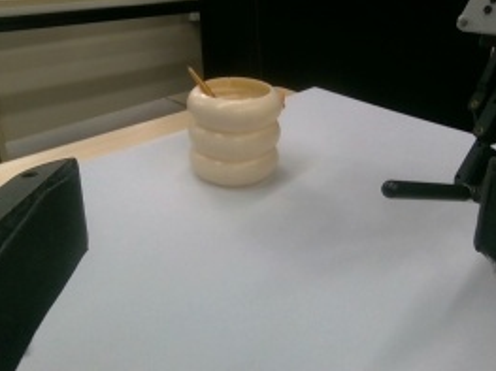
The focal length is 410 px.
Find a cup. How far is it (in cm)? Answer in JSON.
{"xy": [234, 130], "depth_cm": 41.7}
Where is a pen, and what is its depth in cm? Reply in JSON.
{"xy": [427, 193], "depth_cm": 26.3}
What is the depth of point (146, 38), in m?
1.795
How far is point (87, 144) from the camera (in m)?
0.588
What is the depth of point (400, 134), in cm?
58.7
